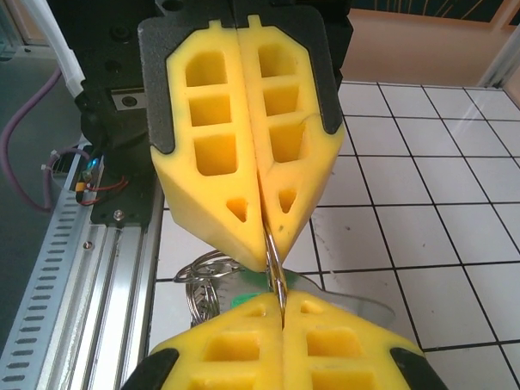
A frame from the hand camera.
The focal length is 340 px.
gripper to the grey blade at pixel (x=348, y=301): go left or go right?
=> right
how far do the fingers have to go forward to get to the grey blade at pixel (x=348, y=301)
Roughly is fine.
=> 235mm
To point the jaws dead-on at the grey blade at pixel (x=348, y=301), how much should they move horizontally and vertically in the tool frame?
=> 85mm right, 232mm down
